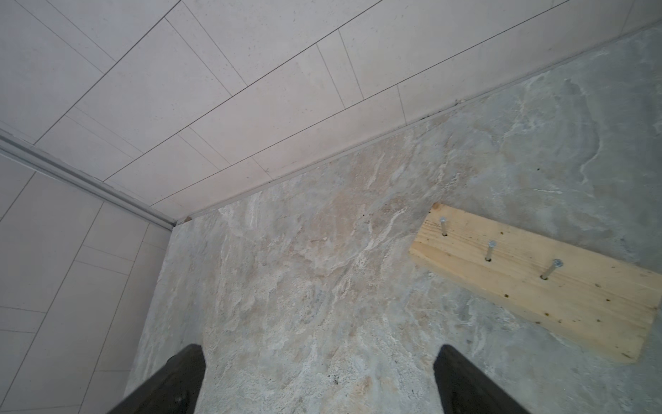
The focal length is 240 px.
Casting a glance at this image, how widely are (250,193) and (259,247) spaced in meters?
0.160

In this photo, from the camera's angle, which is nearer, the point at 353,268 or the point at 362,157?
the point at 353,268

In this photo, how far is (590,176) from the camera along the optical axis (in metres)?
0.320

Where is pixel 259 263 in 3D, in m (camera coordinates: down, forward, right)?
(0.111, 0.486, -0.151)

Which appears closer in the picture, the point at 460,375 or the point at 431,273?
the point at 460,375

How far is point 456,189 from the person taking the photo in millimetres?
382

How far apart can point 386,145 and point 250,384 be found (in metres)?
0.465

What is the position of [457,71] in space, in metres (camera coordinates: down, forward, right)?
(-0.214, 0.432, 0.212)

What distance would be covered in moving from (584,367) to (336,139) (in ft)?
1.539

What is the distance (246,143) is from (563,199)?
0.536 m

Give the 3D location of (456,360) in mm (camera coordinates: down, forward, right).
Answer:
(48, 82, 42)

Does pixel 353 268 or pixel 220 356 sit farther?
pixel 220 356

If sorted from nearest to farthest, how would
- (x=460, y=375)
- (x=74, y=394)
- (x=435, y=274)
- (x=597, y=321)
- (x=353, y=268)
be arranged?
(x=460, y=375), (x=597, y=321), (x=435, y=274), (x=353, y=268), (x=74, y=394)

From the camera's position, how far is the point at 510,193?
0.350 m

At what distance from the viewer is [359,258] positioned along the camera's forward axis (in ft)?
1.302

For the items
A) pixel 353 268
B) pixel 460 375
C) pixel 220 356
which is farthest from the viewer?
pixel 220 356

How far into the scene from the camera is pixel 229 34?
363mm

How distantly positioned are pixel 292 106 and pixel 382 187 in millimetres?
223

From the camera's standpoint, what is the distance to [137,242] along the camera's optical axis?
2.121 feet

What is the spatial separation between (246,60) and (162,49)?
12.8 cm

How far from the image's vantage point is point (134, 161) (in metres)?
0.544

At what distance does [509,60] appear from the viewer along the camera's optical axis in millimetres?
423

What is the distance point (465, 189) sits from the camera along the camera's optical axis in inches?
14.83
